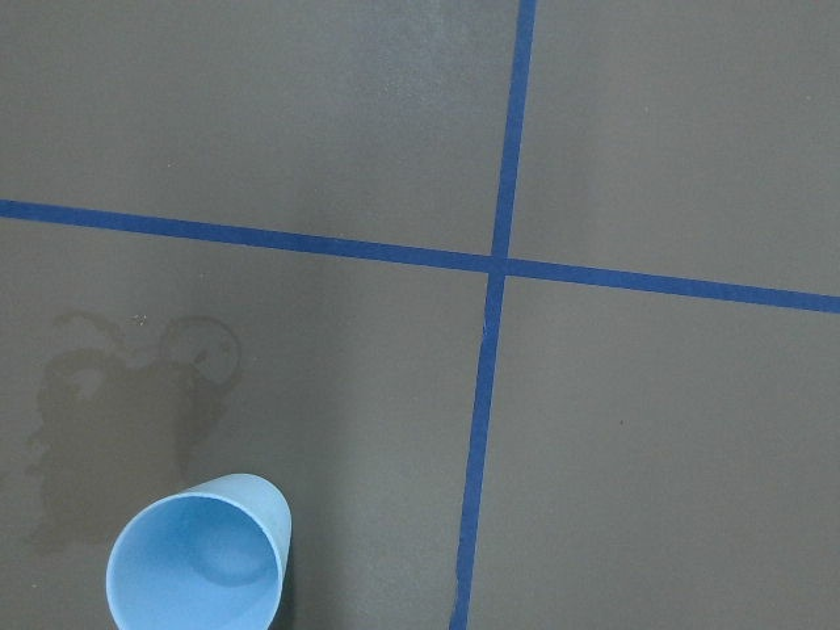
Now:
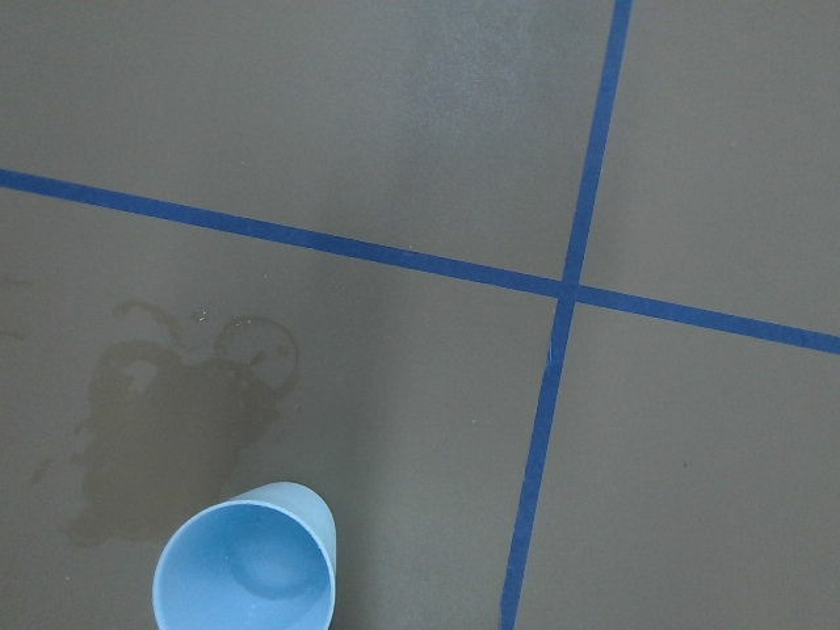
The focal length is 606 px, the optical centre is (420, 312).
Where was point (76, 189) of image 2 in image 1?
[5, 205]
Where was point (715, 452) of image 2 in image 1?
[650, 407]
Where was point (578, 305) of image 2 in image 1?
[508, 278]
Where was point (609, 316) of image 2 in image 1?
[539, 287]
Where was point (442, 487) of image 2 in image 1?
[392, 465]
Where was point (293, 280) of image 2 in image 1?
[229, 276]
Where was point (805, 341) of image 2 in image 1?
[727, 295]
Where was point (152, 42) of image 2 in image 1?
[68, 52]
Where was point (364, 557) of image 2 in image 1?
[321, 538]
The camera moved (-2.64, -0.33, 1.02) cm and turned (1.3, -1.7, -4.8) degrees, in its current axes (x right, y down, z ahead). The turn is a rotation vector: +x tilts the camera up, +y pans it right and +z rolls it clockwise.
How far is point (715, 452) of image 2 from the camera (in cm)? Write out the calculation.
Same point in image 1: (650, 407)
Lens distortion: small
Without the rotation = (650, 407) rotated by (-1.3, 1.7, 4.8) degrees = (662, 442)
Disparity in x = 662 - 715 = -53 px
Pixels from centre = 662 - 420 = 242 px
Depth = (focal length * move right - pixels from centre * move ahead) / disparity = (606 * (-2.64) - 242 * 1.02) / (-53) = (-1599.84 - 246.84) / (-53) = -1846.68 / (-53) = 34.8 cm
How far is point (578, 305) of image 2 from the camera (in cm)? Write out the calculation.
Same point in image 1: (508, 278)
Lens distortion: small
Without the rotation = (508, 278) rotated by (-1.3, 1.7, 4.8) degrees = (528, 300)
Disparity in x = 528 - 578 = -50 px
Pixels from centre = 528 - 420 = 108 px
Depth = (focal length * move right - pixels from centre * move ahead) / disparity = (606 * (-2.64) - 108 * 1.02) / (-50) = (-1599.84 - 110.16) / (-50) = -1710 / (-50) = 34.2 cm
